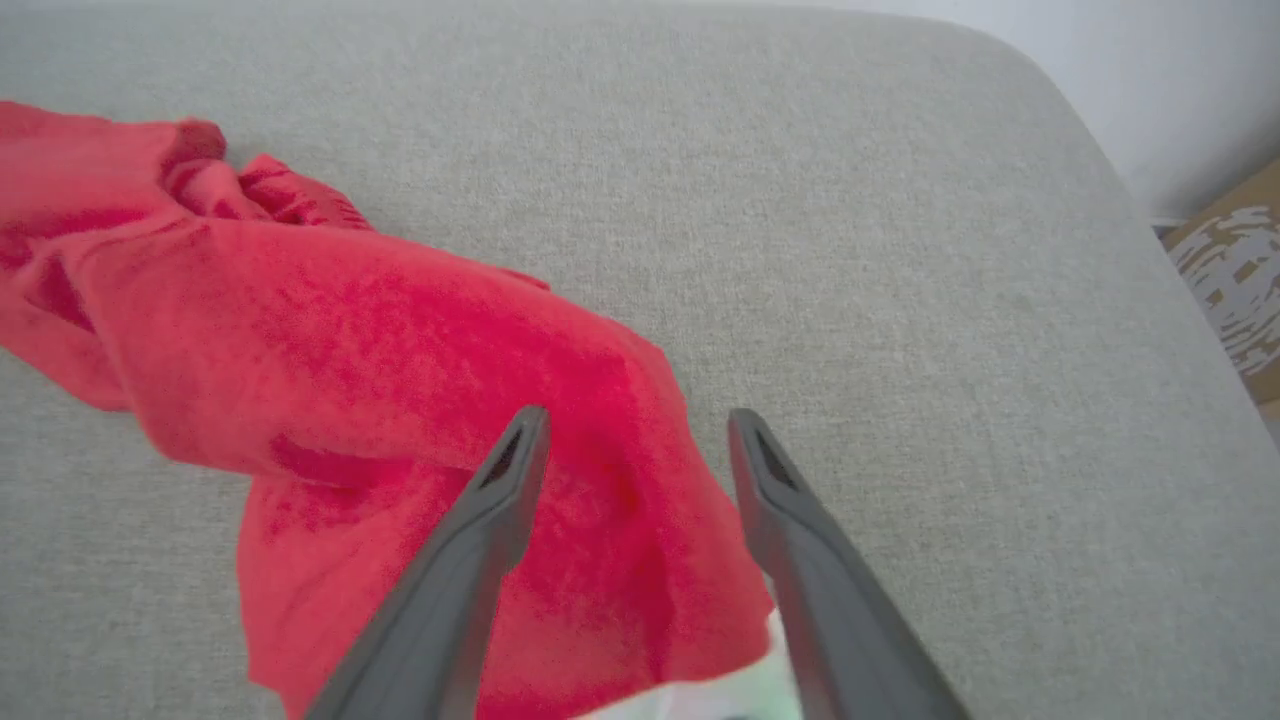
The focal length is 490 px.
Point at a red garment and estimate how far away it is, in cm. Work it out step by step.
Pixel: (322, 356)
Endpoints: (250, 653), (443, 252)
Size in the image = √((443 − 250)² + (653 − 252)²) = 445 px
Real size ≈ 11.4 cm
Depth = focal length × real size ÷ size in the image = 490 × 11.4 ÷ 445 = 12.6 cm
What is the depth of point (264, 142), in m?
0.206
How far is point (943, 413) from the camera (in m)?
0.170
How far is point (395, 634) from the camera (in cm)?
6.1
